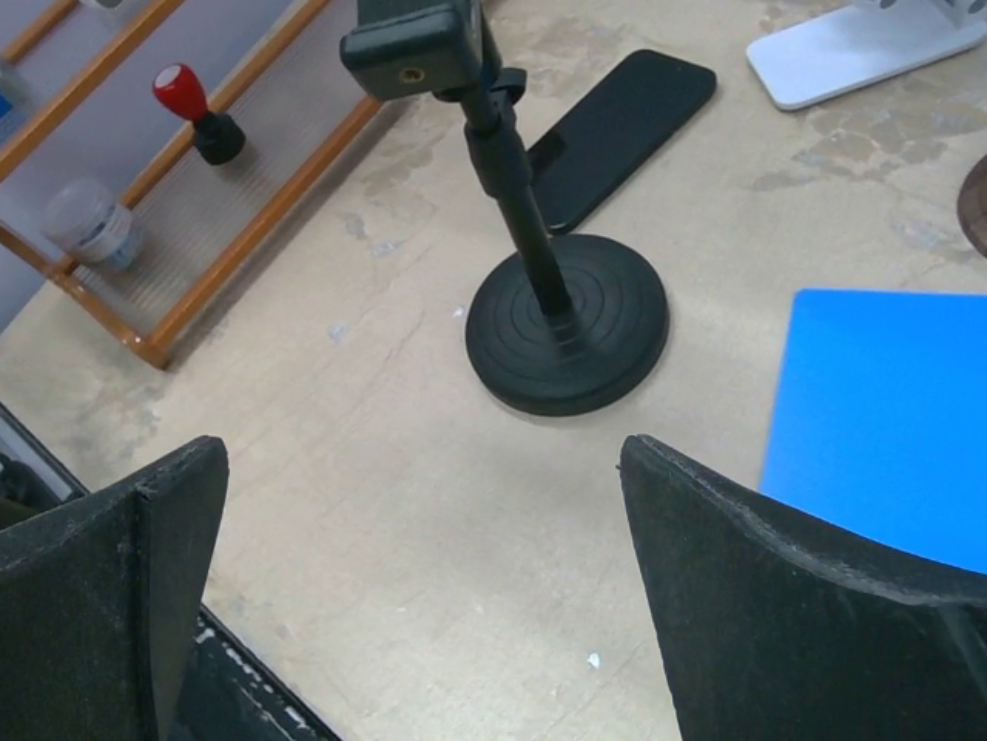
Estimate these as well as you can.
Operator: To grab the phone @ 619,133, do I steer left or right?
Robot: To line up with the phone @ 619,133, the gripper must shift right.
Operator: Distance of the phone @ 619,133 from the lens?
Robot: The estimated depth of the phone @ 619,133 from the camera is 16.7 in.
